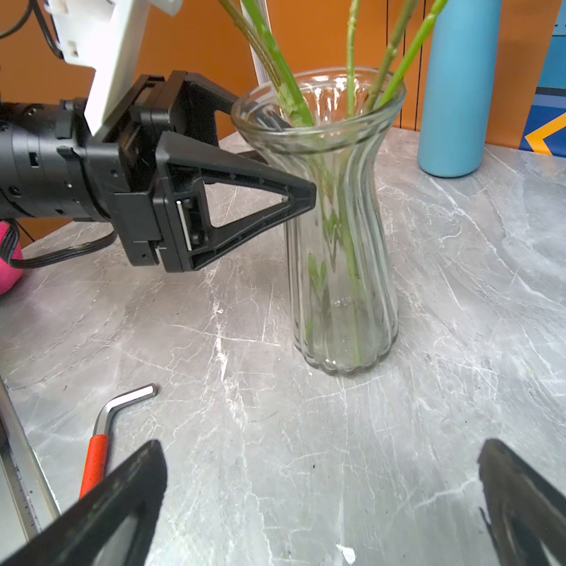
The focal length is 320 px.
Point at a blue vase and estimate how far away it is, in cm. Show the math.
Pixel: (466, 34)
Edge pixels: (426, 83), (492, 90)
Span in the image = sqrt((492 - 426)^2 + (90 - 83)^2) = 66 px
Real span ≈ 8.6 cm
Depth = focal length * real span / span in the image = 320 * 8.6 / 66 = 41.7 cm
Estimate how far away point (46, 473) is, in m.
0.27
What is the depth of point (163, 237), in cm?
16.0
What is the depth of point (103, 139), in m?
0.15
